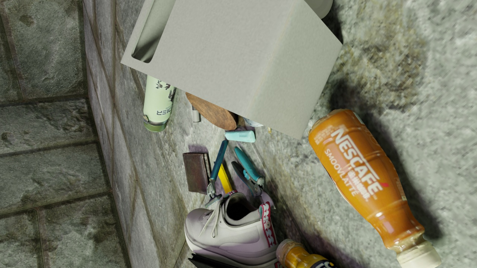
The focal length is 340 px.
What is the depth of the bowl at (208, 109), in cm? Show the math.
Edges: (186, 97), (237, 120)
Actual size across the line of sight ≈ 10.2 cm
Size in pixels = √((237 - 186)² + (120 - 97)²) = 56 px
Depth = focal length · actual size / size in pixels = 340 · 10.2 / 56 = 61.9 cm
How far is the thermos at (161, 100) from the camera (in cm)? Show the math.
Edges: (161, 80), (155, 132)
Actual size across the line of sight ≈ 13.9 cm
Size in pixels = √((161 - 155)² + (132 - 80)²) = 52 px
Depth = focal length · actual size / size in pixels = 340 · 13.9 / 52 = 90.9 cm
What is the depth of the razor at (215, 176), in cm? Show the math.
Edges: (222, 140), (214, 202)
Actual size across the line of sight ≈ 11.4 cm
Size in pixels = √((222 - 214)² + (202 - 140)²) = 63 px
Depth = focal length · actual size / size in pixels = 340 · 11.4 / 63 = 61.5 cm
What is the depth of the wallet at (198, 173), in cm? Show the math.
Edges: (194, 152), (201, 193)
Actual size across the line of sight ≈ 10.1 cm
Size in pixels = √((201 - 194)² + (193 - 152)²) = 42 px
Depth = focal length · actual size / size in pixels = 340 · 10.1 / 42 = 81.8 cm
